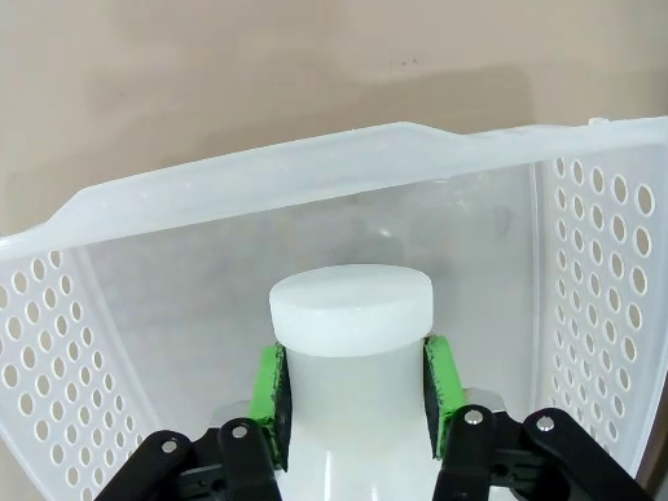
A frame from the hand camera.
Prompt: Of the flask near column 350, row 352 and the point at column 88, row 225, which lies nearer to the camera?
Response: The point at column 88, row 225 is closer.

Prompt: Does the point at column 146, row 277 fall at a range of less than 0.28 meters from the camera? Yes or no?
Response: yes

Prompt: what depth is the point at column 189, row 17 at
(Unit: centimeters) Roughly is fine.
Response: Close to 14 centimeters.

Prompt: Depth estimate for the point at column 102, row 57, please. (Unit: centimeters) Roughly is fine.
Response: Looks like 14 centimeters.

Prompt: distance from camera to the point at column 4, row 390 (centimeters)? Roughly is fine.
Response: Approximately 12 centimeters.

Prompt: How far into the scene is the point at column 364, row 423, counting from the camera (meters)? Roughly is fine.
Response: The point at column 364, row 423 sits about 0.14 meters away.

